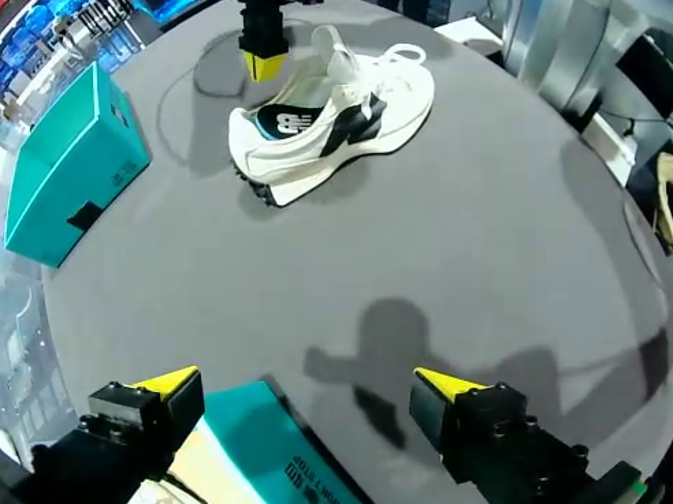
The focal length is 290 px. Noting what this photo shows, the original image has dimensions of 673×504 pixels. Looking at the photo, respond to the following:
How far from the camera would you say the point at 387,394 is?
266 mm

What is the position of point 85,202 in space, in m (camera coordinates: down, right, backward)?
(-0.092, -0.417, -0.345)

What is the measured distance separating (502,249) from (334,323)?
0.212m

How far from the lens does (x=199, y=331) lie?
307mm

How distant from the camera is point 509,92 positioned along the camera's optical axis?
378mm

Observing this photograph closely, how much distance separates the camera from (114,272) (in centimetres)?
34.7

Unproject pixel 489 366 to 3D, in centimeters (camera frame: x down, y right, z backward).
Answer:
(12.0, 16.5, -26.2)

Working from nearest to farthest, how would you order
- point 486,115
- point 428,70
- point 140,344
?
point 140,344 < point 486,115 < point 428,70

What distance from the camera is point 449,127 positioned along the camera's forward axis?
0.360 m

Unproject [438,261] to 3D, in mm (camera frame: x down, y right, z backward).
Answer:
(9, 112, -304)

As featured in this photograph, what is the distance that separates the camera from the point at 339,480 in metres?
0.234

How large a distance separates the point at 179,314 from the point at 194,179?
0.195 metres

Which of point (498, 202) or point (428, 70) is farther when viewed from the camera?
point (428, 70)

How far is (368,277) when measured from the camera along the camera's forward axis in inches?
12.09

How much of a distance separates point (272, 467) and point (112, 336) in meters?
0.319

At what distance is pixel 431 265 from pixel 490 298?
7.8 centimetres

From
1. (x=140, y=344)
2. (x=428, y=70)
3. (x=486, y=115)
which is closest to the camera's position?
(x=140, y=344)

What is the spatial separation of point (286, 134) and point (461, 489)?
1.422 ft

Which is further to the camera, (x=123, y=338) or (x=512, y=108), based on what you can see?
(x=512, y=108)

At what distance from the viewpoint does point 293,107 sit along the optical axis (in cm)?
29.6

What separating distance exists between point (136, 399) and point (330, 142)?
0.288 m

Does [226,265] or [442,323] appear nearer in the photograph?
[442,323]

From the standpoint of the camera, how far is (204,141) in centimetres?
40.1
